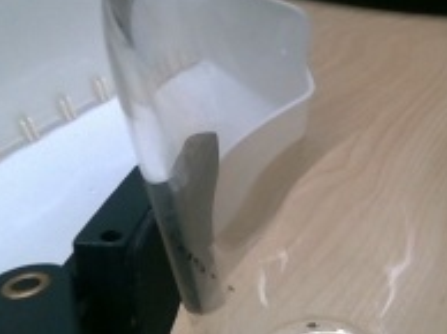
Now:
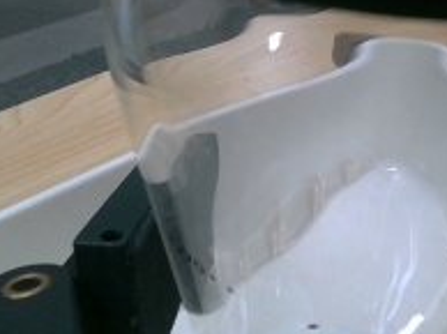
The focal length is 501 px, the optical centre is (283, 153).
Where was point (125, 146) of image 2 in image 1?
out of view
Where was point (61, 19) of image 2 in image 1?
out of view
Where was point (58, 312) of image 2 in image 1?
on the gripper
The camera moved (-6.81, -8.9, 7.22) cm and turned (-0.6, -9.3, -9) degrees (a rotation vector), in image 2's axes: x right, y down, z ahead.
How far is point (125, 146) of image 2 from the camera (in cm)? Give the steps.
Same point in image 1: out of view, so can't triangulate
Depth by eye ~ 30.8 cm
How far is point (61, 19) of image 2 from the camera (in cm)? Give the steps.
Same point in image 1: out of view, so can't triangulate
Depth by eye ~ 148.6 cm
